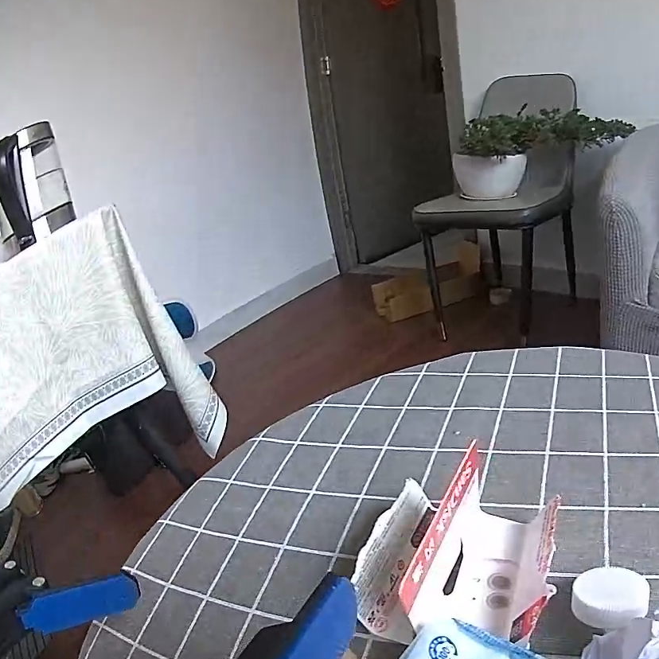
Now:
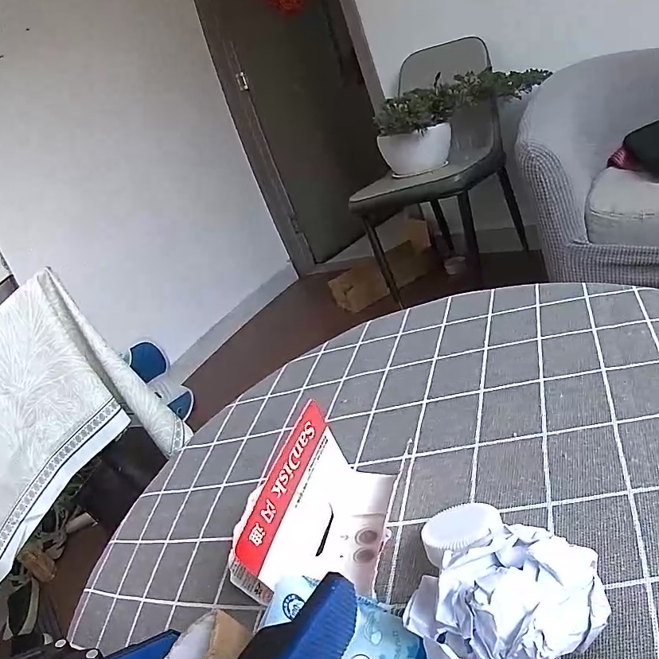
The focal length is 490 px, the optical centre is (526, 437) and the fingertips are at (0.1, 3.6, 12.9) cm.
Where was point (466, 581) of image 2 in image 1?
out of view
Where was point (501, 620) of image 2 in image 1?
out of view
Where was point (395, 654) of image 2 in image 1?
out of view
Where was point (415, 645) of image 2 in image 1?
out of view
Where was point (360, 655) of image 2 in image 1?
out of view
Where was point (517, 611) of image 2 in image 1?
out of view
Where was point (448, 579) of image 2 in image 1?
[658, 645]
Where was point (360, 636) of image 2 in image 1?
out of view
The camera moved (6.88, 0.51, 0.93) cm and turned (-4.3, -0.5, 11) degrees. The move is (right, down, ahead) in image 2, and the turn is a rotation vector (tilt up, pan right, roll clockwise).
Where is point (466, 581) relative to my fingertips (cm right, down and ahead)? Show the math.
In image 1: out of view, so can't triangulate
Depth ≈ 12.3 cm
Right of the camera = (x − centre x) × depth / focal length = (466 − 526) × 12.3 / 490 = -1.5 cm
Down from the camera = (y − centre y) × depth / focal length = (581 − 437) × 12.3 / 490 = 3.6 cm
From the fingertips = (right, down, depth) − fingertips = (-1.5, 3.6, 12.3) − (0.1, 3.6, 12.9) = (-1.6, 0.0, -0.6) cm
Between the fingers? yes
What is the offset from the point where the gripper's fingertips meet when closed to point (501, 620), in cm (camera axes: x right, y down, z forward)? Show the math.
In image 1: out of view, so can't triangulate
Depth ≈ 11.7 cm
Right of the camera ≈ -0.6 cm
Down from the camera ≈ 4.6 cm
From the fingertips = (right, down, depth) − fingertips = (-0.6, 4.6, 11.7) − (0.1, 3.6, 12.9) = (-0.7, 1.0, -1.2) cm
Between the fingers? yes
